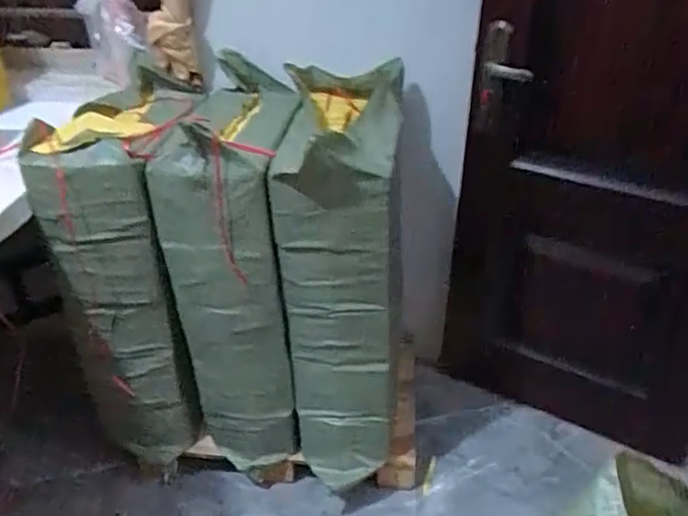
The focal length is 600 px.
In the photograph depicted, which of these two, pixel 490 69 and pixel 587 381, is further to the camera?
pixel 587 381

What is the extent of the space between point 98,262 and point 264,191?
38.8 cm

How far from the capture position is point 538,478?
5.076 ft

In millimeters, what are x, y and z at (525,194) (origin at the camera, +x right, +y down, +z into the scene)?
(450, -157, 1489)

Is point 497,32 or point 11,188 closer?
point 497,32

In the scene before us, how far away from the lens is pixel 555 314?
5.384 feet

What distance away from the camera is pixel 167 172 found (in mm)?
1218

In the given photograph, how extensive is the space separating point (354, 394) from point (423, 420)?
16.17 inches

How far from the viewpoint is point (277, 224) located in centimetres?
120.9

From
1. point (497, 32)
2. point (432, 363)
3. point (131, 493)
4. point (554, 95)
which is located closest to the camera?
point (497, 32)

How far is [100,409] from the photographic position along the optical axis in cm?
161.4

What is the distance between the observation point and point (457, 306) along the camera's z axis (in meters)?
1.79

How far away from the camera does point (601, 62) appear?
1.07 metres

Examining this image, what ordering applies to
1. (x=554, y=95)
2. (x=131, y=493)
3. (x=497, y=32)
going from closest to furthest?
(x=497, y=32), (x=554, y=95), (x=131, y=493)

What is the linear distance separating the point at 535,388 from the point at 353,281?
772 millimetres

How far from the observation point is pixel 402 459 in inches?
59.43

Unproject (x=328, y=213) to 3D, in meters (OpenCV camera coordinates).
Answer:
(-0.030, -0.086, 1.156)

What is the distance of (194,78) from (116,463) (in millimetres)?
1034

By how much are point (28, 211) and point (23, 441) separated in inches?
27.70

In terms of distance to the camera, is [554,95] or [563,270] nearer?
[554,95]

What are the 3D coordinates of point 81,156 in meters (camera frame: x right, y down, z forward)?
(-0.523, -0.203, 1.212)

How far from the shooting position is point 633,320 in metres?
1.53

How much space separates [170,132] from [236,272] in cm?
31.0
